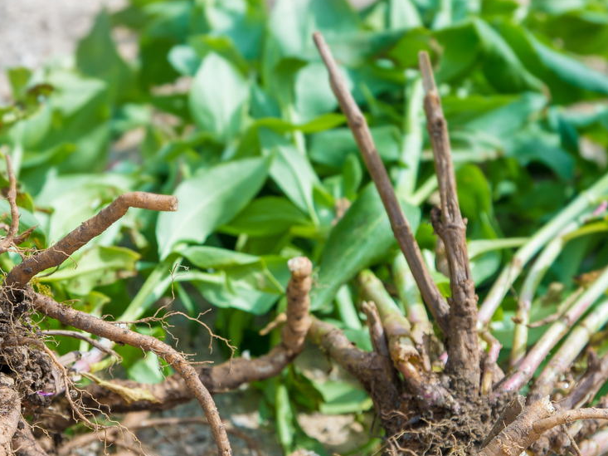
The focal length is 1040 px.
Measure the plant stem at (384, 188) for me, longest side. Roughly is fine. Answer: Roughly 6 in.
How far do you reckon the plant stem at (384, 188) is from the pale green stem at (597, 195)? Roughly is fine. Answer: Roughly 6 in.
